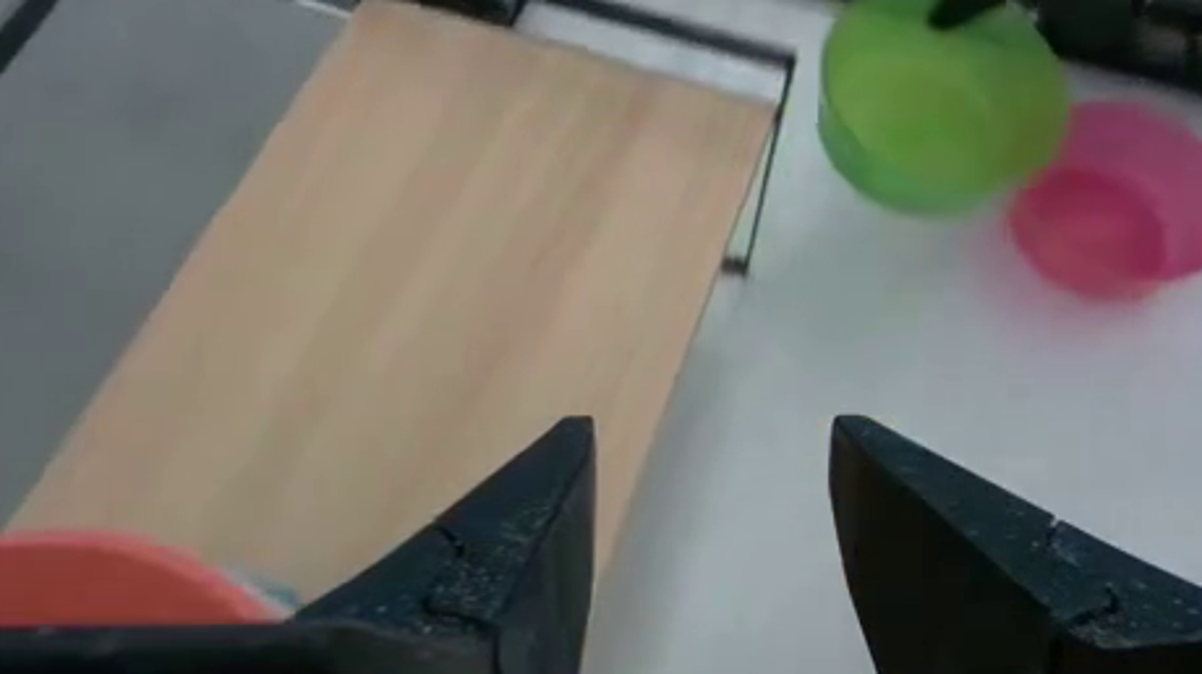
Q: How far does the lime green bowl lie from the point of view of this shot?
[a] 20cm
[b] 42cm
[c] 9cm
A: b
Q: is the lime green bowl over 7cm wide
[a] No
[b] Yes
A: b
